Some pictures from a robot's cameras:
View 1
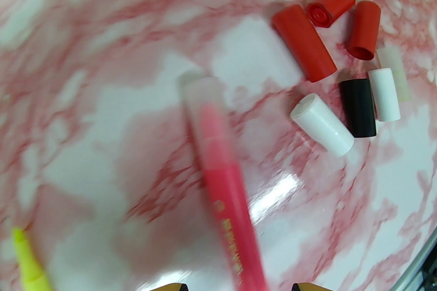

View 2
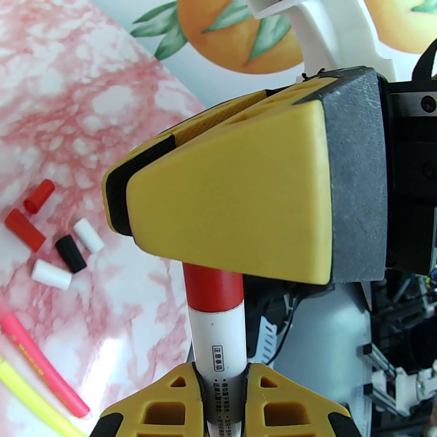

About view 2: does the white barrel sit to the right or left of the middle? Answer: Left
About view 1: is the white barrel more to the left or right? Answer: Right
